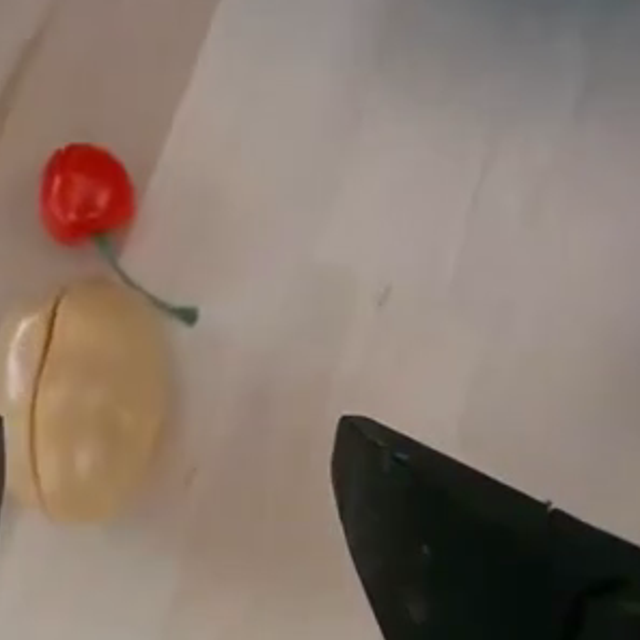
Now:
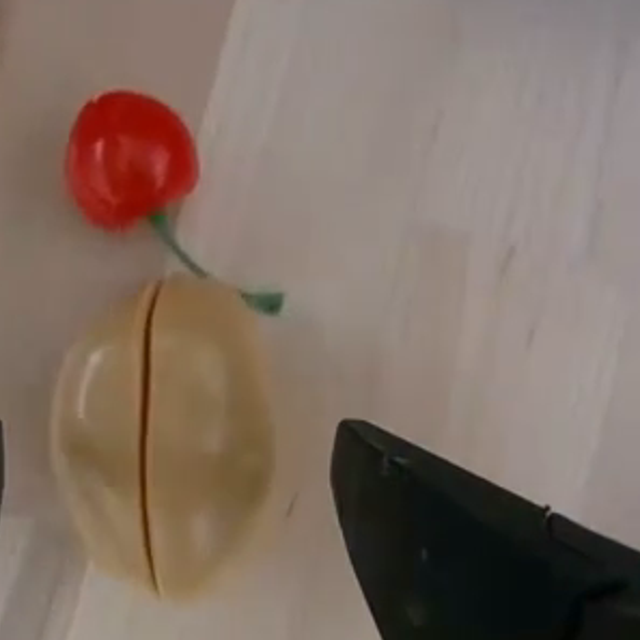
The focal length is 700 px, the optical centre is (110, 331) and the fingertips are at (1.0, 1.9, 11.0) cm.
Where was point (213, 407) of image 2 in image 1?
[99, 373]
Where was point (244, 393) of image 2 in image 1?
[130, 367]
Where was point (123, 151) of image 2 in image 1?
[75, 187]
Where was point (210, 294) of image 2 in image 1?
[116, 291]
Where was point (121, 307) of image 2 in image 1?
[47, 294]
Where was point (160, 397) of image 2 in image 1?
[55, 359]
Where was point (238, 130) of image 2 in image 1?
[183, 174]
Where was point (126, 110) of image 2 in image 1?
[81, 157]
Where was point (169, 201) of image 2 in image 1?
[110, 227]
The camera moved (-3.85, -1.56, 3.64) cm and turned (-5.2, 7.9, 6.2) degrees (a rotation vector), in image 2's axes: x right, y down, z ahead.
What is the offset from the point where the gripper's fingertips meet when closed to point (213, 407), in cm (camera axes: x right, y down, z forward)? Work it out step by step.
In image 1: (99, 373)
Lens distortion: small
With the camera's turn undone = (99, 373) rotated by (5.2, -7.9, -6.2) degrees = (3, 316)
Parallax in x = 3 - 213 = -210 px
Pixels from centre = 3 - 110 = -107 px
Depth = (focal length * move right - pixels from centre * move ahead) / parallax = (700 * (-3.85) - (-107) * 3.64) / (-210) = (-2695 - (-389.48)) / (-210) = -2305.52 / (-210) = 11.0 cm
Right of the camera = (x - centre x) * depth / focal length = (213 - 110) * 11.0 / 700 = 1.6 cm
Down from the camera = (y - centre y) * depth / focal length = (407 - 331) * 11.0 / 700 = 1.2 cm
Offset = (right, down, depth) - fingertips = (1.6, 1.2, 11.0) - (1.0, 1.9, 11.0) = (0.6, -0.7, 0.0) cm
Would the fingertips close on that exact spot? yes
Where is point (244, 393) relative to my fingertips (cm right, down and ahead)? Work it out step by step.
In image 1: (130, 367)
Lens distortion: small
With the camera's turn undone = (130, 367) rotated by (5.2, -7.9, -6.2) degrees = (34, 306)
Parallax in x = 34 - 244 = -210 px
Pixels from centre = 34 - 110 = -76 px
Depth = (focal length * move right - pixels from centre * move ahead) / parallax = (700 * (-3.85) - (-76) * 3.64) / (-210) = (-2695 - (-276.64)) / (-210) = -2418.36 / (-210) = 11.5 cm
Right of the camera = (x - centre x) * depth / focal length = (244 - 110) * 11.5 / 700 = 2.2 cm
Down from the camera = (y - centre y) * depth / focal length = (393 - 331) * 11.5 / 700 = 1.0 cm
Offset = (right, down, depth) - fingertips = (2.2, 1.0, 11.5) - (1.0, 1.9, 11.0) = (1.2, -0.9, 0.5) cm
Would the fingertips close on that exact spot? maybe
